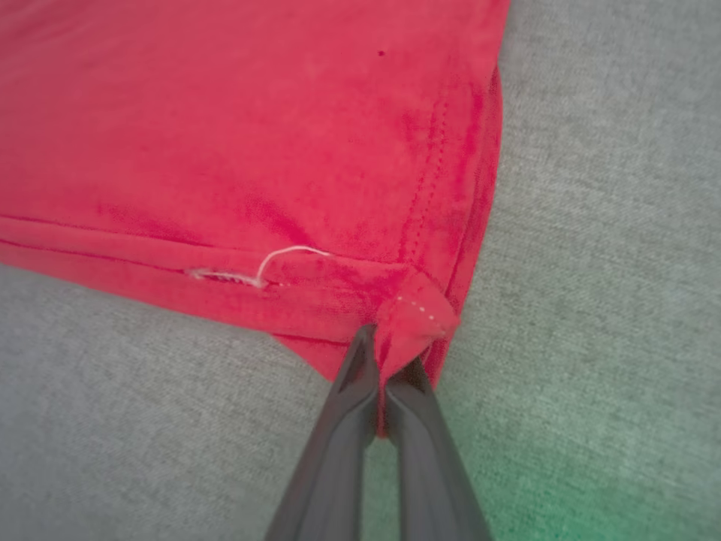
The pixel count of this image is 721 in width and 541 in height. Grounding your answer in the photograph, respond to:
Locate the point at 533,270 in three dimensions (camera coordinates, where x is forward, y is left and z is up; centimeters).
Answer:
(9.6, -4.6, 0.0)

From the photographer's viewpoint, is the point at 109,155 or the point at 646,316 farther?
the point at 109,155

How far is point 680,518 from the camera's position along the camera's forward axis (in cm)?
7.5

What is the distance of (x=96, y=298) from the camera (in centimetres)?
12.5

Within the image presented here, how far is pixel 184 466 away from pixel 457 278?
3.64 inches

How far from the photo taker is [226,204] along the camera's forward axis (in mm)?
114

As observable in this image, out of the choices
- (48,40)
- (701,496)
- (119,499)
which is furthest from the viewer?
(48,40)

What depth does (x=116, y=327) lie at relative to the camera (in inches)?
4.78

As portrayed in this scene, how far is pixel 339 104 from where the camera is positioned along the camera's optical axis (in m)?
0.115

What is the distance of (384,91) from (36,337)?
5.70 inches

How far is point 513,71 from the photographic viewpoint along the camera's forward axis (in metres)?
0.114

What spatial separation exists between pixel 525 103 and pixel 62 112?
16.8 cm

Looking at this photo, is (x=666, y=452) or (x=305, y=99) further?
(x=305, y=99)

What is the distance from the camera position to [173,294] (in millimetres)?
115

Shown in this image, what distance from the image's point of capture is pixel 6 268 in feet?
0.463

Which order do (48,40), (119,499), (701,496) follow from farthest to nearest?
(48,40)
(119,499)
(701,496)

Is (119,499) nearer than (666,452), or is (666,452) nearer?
(666,452)

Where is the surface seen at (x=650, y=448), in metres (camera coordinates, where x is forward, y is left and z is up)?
(0.080, -0.066, -0.041)

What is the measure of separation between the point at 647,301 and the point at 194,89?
0.500ft

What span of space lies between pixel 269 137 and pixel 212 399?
8.0 centimetres

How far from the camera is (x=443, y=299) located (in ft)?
0.295

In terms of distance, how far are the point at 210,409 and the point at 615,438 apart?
10.5 centimetres

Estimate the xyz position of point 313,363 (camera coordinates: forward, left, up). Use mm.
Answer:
(101, 13, -25)
